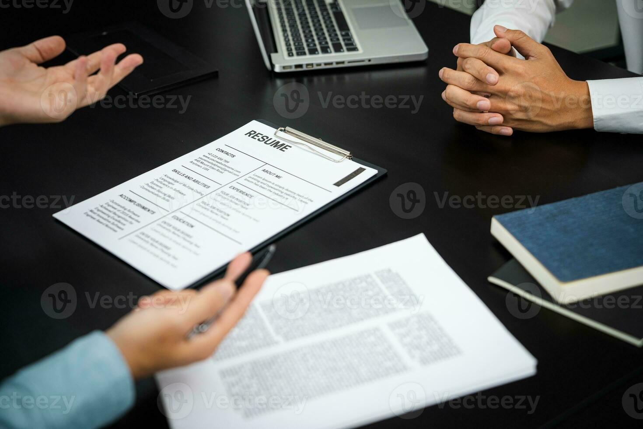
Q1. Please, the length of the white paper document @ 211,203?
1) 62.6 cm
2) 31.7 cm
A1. 2

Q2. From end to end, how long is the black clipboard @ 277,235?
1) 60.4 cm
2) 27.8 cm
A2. 2

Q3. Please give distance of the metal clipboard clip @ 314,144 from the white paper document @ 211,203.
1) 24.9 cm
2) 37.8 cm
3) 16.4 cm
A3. 3

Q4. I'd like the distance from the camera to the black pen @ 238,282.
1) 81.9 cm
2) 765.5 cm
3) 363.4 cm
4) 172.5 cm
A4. 1

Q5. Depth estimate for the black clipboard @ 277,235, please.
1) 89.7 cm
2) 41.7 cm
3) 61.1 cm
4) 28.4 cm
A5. 1

